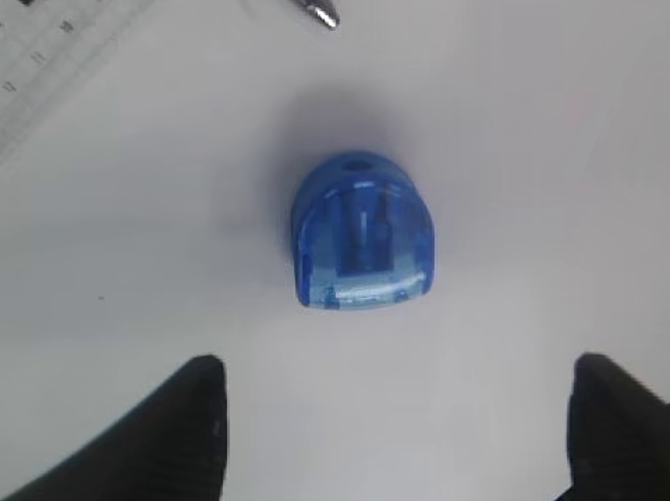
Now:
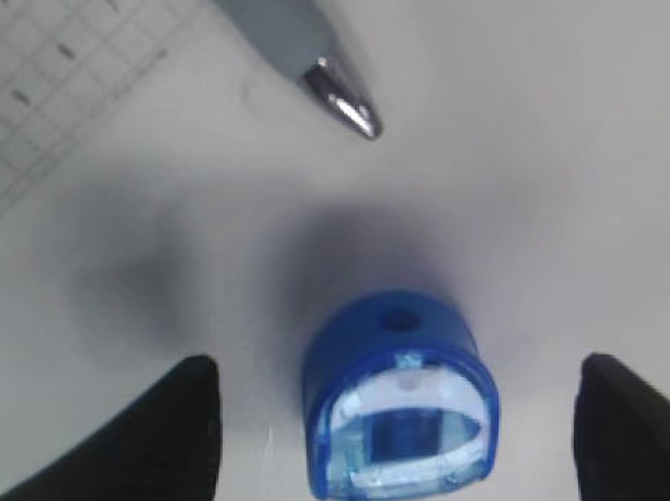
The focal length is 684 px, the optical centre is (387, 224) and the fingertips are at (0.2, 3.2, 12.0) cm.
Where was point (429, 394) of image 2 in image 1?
[381, 219]
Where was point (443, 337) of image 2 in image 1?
[390, 175]
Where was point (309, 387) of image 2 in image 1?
[294, 223]
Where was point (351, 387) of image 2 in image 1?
[322, 210]
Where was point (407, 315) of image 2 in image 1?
[364, 163]
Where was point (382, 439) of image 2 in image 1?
[348, 257]
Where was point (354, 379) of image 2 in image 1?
[323, 203]
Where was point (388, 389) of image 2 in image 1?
[350, 214]
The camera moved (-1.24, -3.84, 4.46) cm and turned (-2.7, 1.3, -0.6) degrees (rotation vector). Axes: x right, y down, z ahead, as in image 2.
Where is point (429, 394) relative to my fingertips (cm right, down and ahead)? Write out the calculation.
In image 1: (381, 219)
Lens distortion: small
With the camera's turn undone = (381, 219) rotated by (2.7, -1.3, 0.6) degrees = (366, 187)
Disparity in y = 187 − 394 = -207 px
Pixels from centre = 187 − 224 = -37 px
Depth = (focal length × move down − pixels from centre × move ahead) ÷ disparity = (684 × (-3.84) − (-37) × 4.46) ÷ (-207) = (-2626.56 − (-165.02)) ÷ (-207) = -2461.54 ÷ (-207) = 11.9 cm
Right of the camera = (x − centre x) × depth ÷ focal length = (429 − 387) × 11.9 ÷ 684 = 0.7 cm
Down from the camera = (y − centre y) × depth ÷ focal length = (394 − 224) × 11.9 ÷ 684 = 3.0 cm
Offset = (right, down, depth) − fingertips = (0.7, 3.0, 11.9) − (0.2, 3.2, 12.0) = (0.5, -0.2, -0.1) cm
Is that point where the fingertips would close? yes
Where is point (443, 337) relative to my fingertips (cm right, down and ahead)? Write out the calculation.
In image 1: (390, 175)
Lens distortion: small
With the camera's turn undone = (390, 175) rotated by (2.7, -1.3, 0.6) degrees = (375, 142)
Disparity in y = 142 − 337 = -195 px
Pixels from centre = 142 − 224 = -82 px
Depth = (focal length × move down − pixels from centre × move ahead) ÷ disparity = (684 × (-3.84) − (-82) × 4.46) ÷ (-195) = (-2626.56 − (-365.72)) ÷ (-195) = -2260.84 ÷ (-195) = 11.6 cm
Right of the camera = (x − centre x) × depth ÷ focal length = (443 − 387) × 11.6 ÷ 684 = 0.9 cm
Down from the camera = (y − centre y) × depth ÷ focal length = (337 − 224) × 11.6 ÷ 684 = 1.9 cm
Offset = (right, down, depth) − fingertips = (0.9, 1.9, 11.6) − (0.2, 3.2, 12.0) = (0.7, -1.3, -0.4) cm
Is that point where the fingertips would close? maybe
